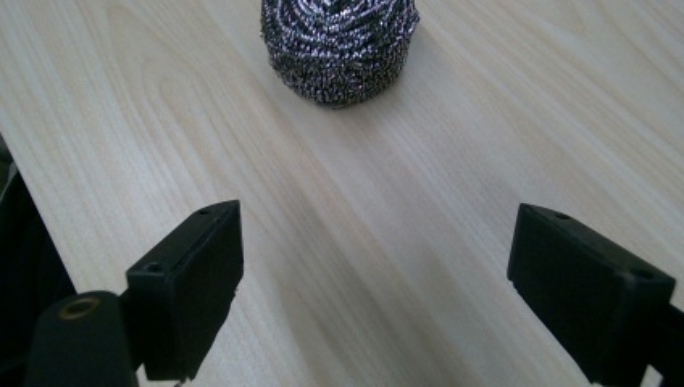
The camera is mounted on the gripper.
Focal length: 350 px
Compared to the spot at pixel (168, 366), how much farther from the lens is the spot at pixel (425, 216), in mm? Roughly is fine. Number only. 73
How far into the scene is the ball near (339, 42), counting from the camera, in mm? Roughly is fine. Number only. 117
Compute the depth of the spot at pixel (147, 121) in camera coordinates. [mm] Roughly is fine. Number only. 153
